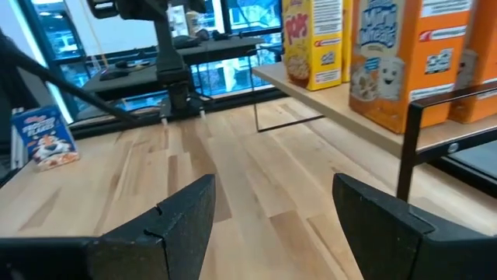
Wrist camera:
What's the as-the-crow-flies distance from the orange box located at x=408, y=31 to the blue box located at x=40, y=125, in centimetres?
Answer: Around 63 centimetres
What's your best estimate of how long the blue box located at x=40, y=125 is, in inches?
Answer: Around 5 inches
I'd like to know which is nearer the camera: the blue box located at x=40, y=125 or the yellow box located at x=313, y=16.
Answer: The yellow box
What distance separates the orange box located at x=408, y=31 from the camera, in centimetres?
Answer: Around 16 centimetres
